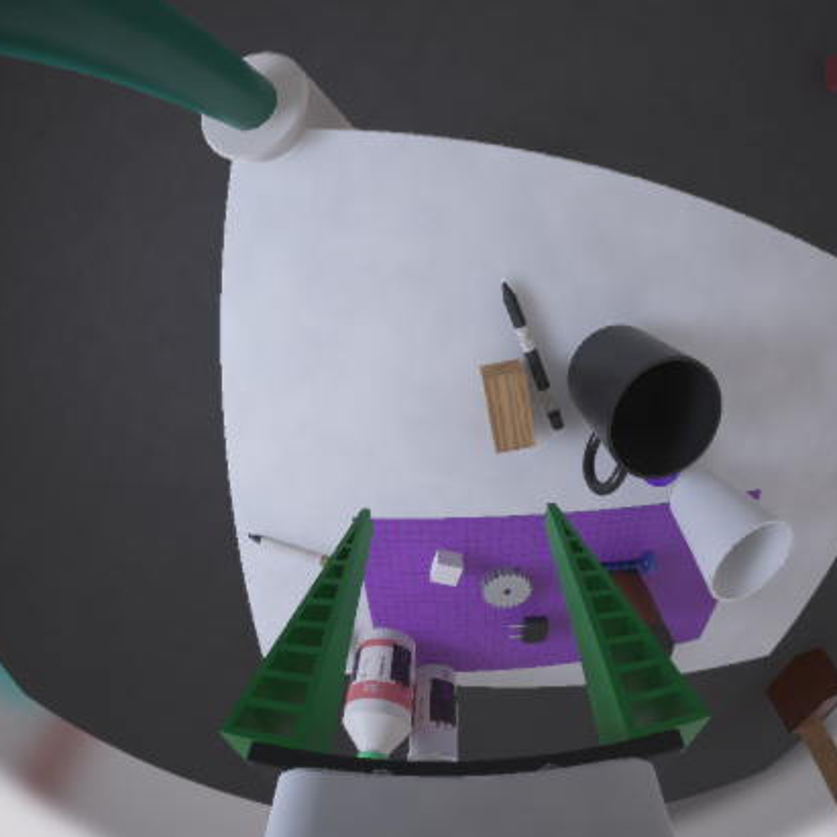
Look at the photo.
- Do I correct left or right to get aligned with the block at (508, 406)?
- right
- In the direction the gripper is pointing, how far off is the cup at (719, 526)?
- 93 mm
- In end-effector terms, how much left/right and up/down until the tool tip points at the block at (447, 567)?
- 7 mm to the left, 173 mm down
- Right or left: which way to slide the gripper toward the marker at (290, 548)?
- left
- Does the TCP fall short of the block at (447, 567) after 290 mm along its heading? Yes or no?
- no
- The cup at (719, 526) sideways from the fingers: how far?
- 214 mm to the right
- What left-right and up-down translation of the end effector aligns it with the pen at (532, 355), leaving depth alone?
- 59 mm to the right, 23 mm up
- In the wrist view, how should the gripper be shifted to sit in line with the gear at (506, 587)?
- 52 mm to the right, 211 mm down
